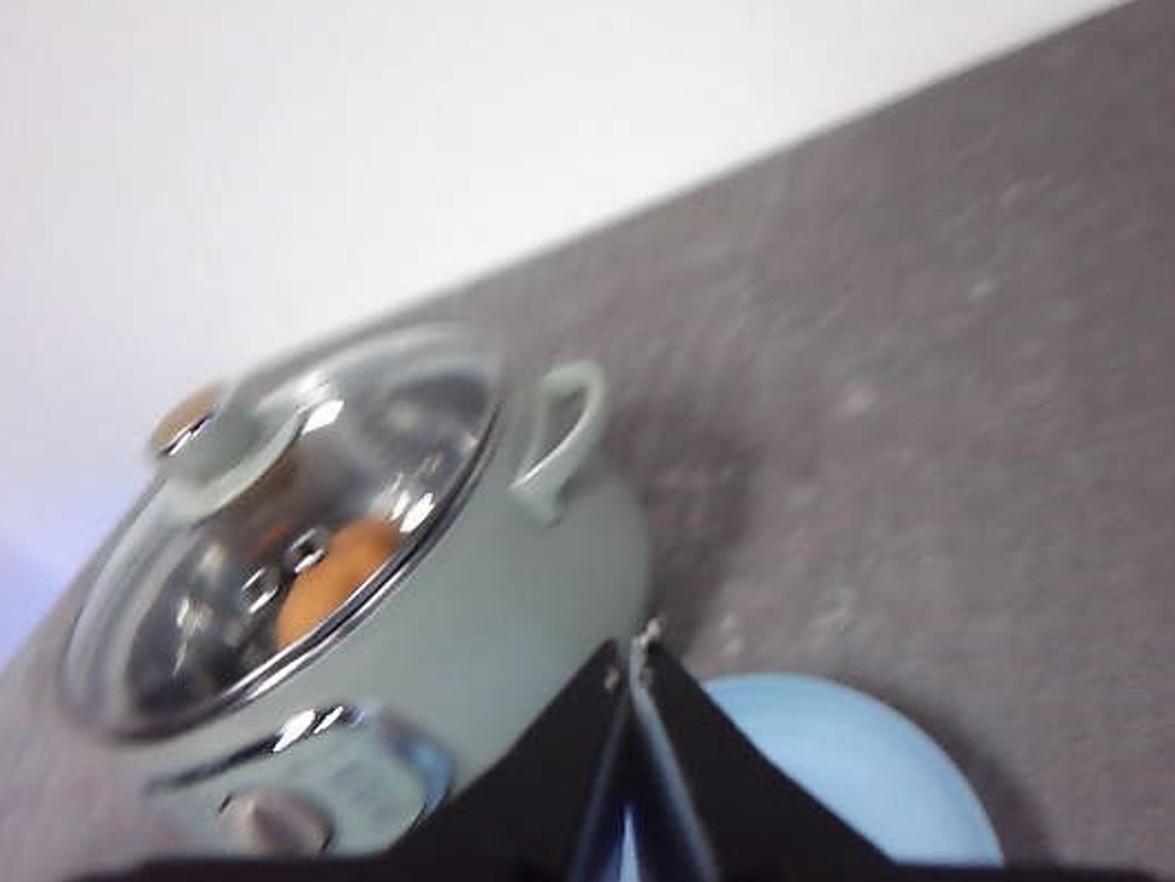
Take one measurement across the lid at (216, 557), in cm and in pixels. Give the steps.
Physical span ≈ 23.1 cm
Edge pixels: (66, 700), (458, 329)
Span in pixels = √((458 − 66)² + (700 − 329)²) = 540 px
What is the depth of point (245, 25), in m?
0.796
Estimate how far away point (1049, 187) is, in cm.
54.1
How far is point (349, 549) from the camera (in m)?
0.457
